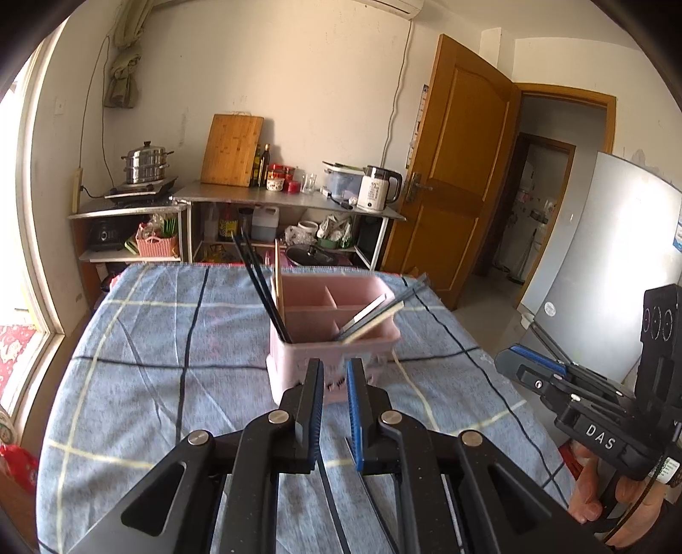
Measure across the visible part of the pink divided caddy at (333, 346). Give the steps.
True span ≈ 16.9 cm
Endpoints: (333, 273), (333, 401)
Span in pixels = 401 − 273 = 128 px
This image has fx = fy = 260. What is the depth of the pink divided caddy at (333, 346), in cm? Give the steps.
Distance = focal length × true span / span in pixels = 260 × 16.9 / 128 = 34.3 cm
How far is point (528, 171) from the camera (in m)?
2.489
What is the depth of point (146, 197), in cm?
92.0
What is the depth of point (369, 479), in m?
0.243
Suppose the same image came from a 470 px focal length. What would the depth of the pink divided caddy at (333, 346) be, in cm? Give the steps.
Distance = focal length × true span / span in pixels = 470 × 16.9 / 128 = 62.1 cm
